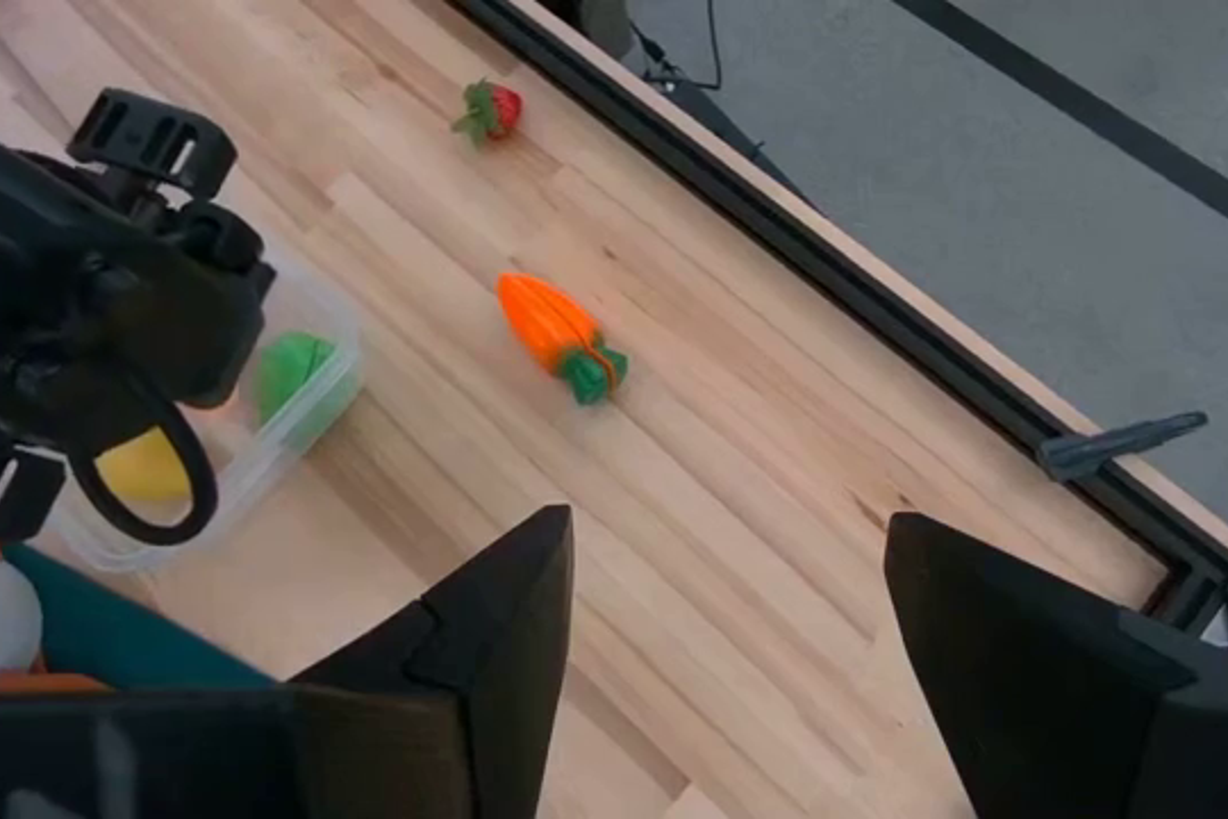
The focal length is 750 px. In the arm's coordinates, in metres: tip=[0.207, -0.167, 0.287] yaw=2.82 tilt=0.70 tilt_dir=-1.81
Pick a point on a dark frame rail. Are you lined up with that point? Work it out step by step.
Dark frame rail: pixel (840, 274)
Where the gripper would land if it went straight down: (708, 639)
Offset right in the image ≈ 0.080 m
Offset up in the image ≈ 0.202 m
Image right, in the arm's axes = (cos(yaw), sin(yaw)) = (cos(2.82), sin(2.82)) = (-0.949, 0.316)
Image up, in the arm's axes = (-sin(yaw), cos(yaw)) = (-0.316, -0.949)
Move = offset right × image right + offset up × image up = 0.080 × (-0.949, 0.316) + 0.202 × (-0.316, -0.949) = (-0.140, -0.166) m
New position = tip + move = (0.207, -0.167) + (-0.140, -0.166) = (0.067, -0.333) m
Length of the move = √((-0.140)² + (-0.166)²) = 0.217 m
Lined up (within 0.02 m)? 0.217 ≥ 0.02, so no
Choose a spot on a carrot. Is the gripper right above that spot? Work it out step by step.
Carrot: pixel (556, 331)
Where the gripper would land if it went straight down: (708, 639)
Offset right in the image ≈ -0.079 m
Offset up in the image ≈ 0.158 m
Image right, in the arm's axes = (cos(yaw), sin(yaw)) = (cos(2.82), sin(2.82)) = (-0.949, 0.316)
Image up, in the arm's axes = (-sin(yaw), cos(yaw)) = (-0.316, -0.949)
Move = offset right × image right + offset up × image up = -0.079 × (-0.949, 0.316) + 0.158 × (-0.316, -0.949) = (0.025, -0.175) m
New position = tip + move = (0.207, -0.167) + (0.025, -0.175) = (0.232, -0.342) m
Length of the move = √(0.025² + (-0.175)²) = 0.177 m
Lined up (within 0.02 m)? 0.177 ≥ 0.02, so no
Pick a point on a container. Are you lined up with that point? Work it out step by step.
Container: pixel (305, 422)
Where the gripper would land if it went straight down: (708, 639)
Offset right in the image ≈ -0.199 m
Offset up in the image ≈ 0.101 m
Image right, in the arm's axes = (cos(yaw), sin(yaw)) = (cos(2.82), sin(2.82)) = (-0.949, 0.316)
Image up, in the arm's axes = (-sin(yaw), cos(yaw)) = (-0.316, -0.949)
Move = offset right × image right + offset up × image up = -0.199 × (-0.949, 0.316) + 0.101 × (-0.316, -0.949) = (0.157, -0.159) m
New position = tip + move = (0.207, -0.167) + (0.157, -0.159) = (0.364, -0.326) m
Length of the move = √(0.157² + (-0.159)²) = 0.223 m
Lined up (within 0.02 m)? 0.223 ≥ 0.02, so no
